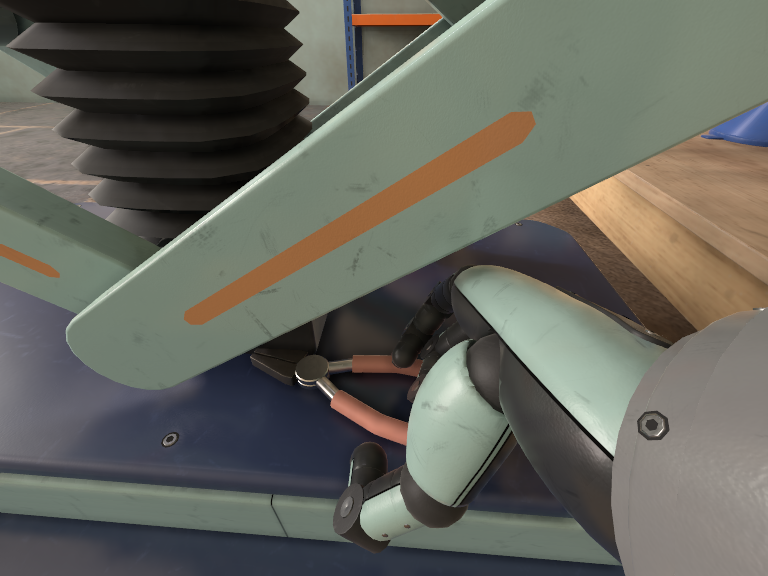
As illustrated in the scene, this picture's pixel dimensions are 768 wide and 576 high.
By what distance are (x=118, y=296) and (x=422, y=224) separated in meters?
0.120

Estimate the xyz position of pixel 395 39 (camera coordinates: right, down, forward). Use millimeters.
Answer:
(68, -1461, 1932)

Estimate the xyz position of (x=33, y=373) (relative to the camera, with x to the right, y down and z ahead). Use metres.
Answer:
(-0.224, 0.055, 0.210)

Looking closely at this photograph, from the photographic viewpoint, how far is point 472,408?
0.083 meters

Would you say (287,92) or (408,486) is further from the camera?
(287,92)

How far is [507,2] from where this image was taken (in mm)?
68

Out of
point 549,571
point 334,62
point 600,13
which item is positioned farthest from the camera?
point 334,62

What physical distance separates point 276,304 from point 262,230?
0.031m

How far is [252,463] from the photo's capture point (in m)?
0.168

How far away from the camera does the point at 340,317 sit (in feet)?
0.836

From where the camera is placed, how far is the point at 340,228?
103mm

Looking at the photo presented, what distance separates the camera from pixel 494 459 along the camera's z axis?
0.087m

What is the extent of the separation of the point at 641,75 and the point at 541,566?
23.7 centimetres

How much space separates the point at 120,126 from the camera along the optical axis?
0.490ft

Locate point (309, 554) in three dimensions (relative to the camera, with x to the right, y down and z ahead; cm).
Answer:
(-4.3, 15.4, 19.0)

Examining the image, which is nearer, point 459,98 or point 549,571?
point 459,98

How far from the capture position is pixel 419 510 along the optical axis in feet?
0.319

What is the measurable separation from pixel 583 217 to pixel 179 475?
95.4cm

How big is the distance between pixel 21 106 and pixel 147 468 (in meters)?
3.263

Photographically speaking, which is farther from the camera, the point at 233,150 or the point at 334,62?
the point at 334,62

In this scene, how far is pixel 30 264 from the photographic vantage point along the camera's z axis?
0.154m

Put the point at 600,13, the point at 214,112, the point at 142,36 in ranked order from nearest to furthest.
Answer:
the point at 600,13
the point at 142,36
the point at 214,112

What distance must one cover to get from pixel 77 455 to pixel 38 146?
6.233ft
